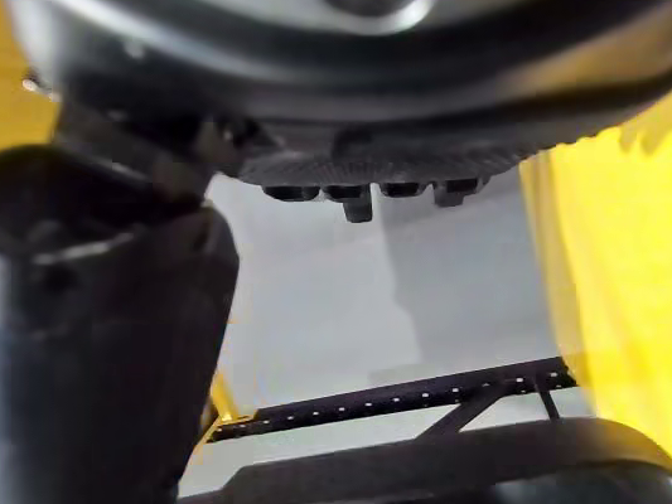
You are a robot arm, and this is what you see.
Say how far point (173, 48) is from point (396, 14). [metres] 0.03
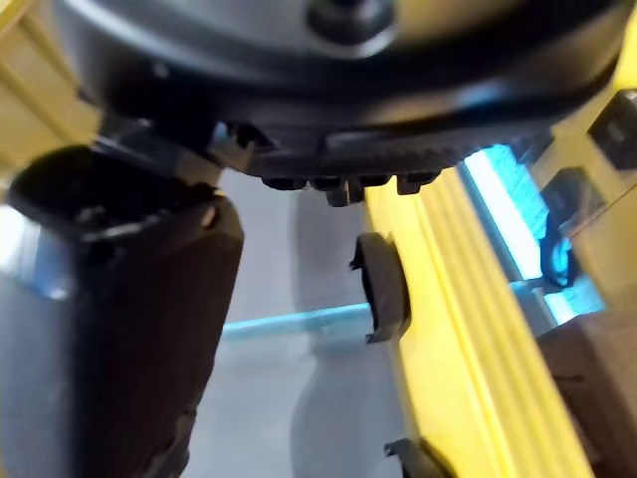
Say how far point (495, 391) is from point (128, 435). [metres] 0.19
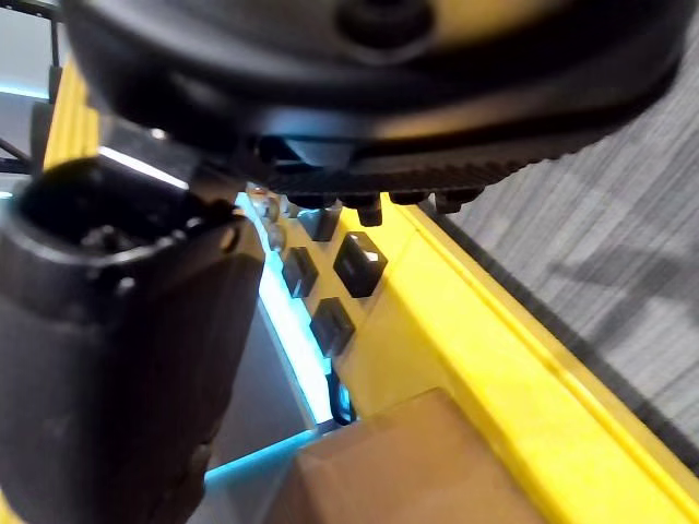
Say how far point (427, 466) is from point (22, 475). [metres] 0.46
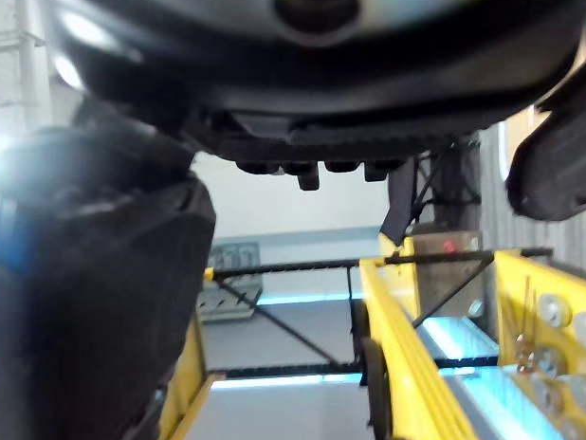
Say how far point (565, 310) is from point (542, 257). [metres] 0.26
